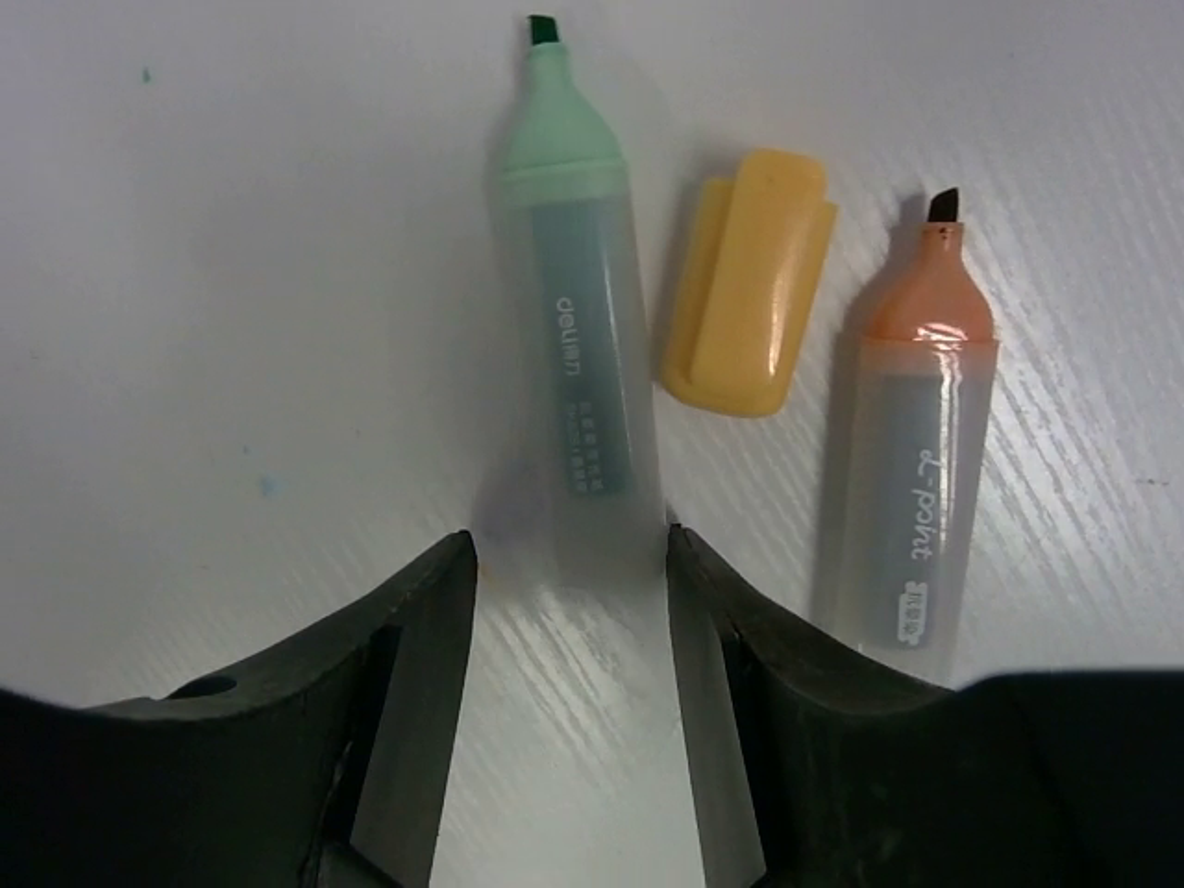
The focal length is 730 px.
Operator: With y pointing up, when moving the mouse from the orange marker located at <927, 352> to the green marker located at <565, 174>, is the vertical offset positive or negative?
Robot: Positive.
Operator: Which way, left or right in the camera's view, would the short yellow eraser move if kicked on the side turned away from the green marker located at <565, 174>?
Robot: Left.
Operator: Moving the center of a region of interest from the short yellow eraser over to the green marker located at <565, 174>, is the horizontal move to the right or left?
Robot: Left.
